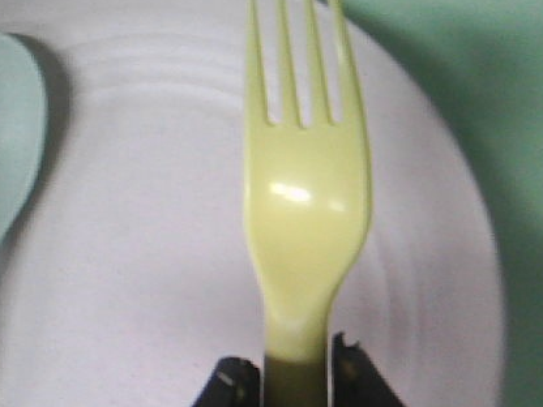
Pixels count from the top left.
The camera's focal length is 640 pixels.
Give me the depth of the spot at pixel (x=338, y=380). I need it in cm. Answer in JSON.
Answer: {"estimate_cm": 10.1}
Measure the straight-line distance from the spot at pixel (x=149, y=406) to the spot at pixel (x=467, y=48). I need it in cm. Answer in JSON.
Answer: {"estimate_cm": 15.5}
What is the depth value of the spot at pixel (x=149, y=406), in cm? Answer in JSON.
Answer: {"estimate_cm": 21.2}
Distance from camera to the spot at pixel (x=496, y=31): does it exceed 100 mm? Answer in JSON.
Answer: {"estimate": true}
